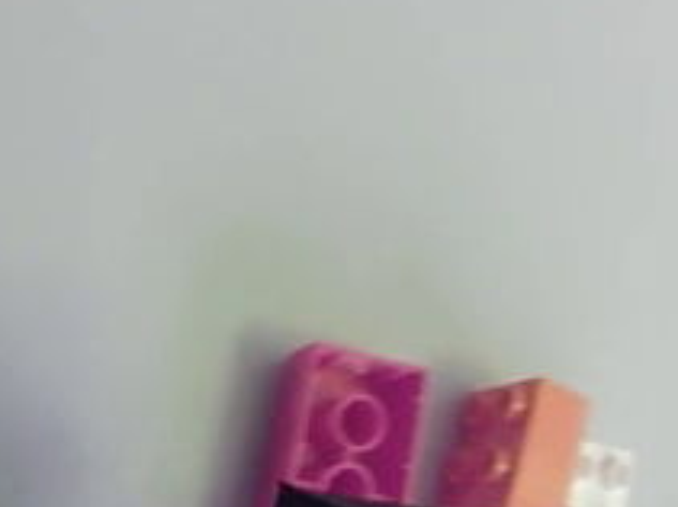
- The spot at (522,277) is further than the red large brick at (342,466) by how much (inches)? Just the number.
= 2.3
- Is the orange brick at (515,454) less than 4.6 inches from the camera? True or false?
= false
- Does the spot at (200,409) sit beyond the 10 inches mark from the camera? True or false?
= false
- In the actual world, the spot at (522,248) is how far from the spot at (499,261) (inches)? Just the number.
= 0.4
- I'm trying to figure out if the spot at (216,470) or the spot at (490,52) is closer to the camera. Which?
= spot at (216,470)
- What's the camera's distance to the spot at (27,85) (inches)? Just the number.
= 7.1
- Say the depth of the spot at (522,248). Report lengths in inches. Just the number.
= 8.9
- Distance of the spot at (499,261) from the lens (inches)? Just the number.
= 8.7
